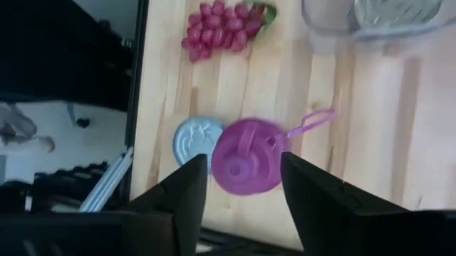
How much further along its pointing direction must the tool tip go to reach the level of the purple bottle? 2.1 inches
